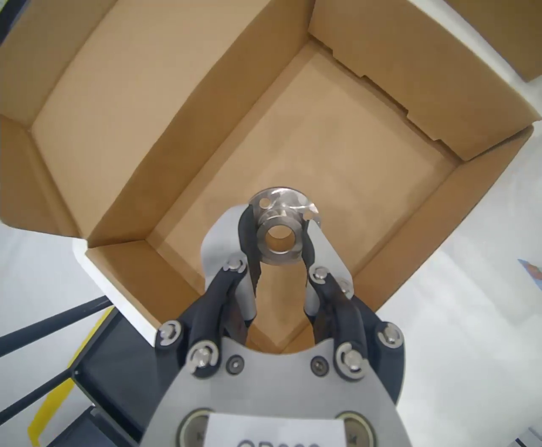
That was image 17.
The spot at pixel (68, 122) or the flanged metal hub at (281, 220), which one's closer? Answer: The flanged metal hub at (281, 220)
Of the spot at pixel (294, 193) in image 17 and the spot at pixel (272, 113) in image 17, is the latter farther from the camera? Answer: Yes
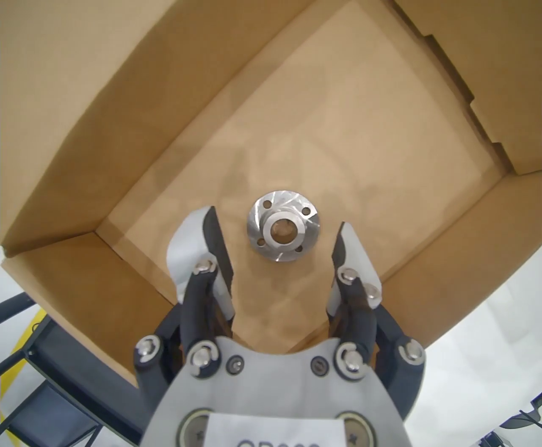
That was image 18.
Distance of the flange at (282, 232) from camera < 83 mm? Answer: No
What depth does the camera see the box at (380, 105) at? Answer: About 146 mm
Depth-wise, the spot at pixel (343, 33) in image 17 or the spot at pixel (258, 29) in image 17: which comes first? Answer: The spot at pixel (258, 29) in image 17
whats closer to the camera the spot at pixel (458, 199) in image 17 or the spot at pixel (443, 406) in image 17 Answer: The spot at pixel (458, 199) in image 17
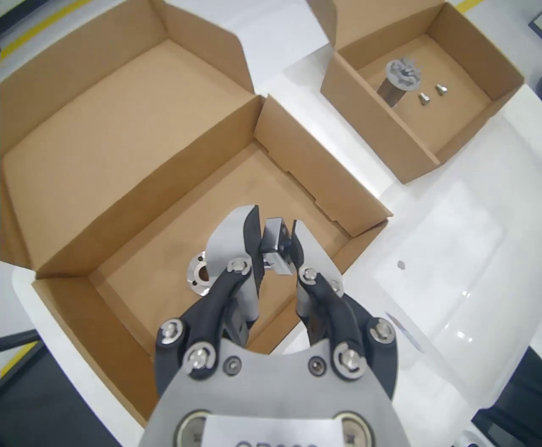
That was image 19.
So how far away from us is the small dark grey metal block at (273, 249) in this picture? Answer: About 118 mm
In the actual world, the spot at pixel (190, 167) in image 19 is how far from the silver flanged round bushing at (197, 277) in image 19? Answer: About 136 mm
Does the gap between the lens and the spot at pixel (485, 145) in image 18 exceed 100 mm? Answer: Yes
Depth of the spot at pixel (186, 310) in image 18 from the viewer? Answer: About 75 mm
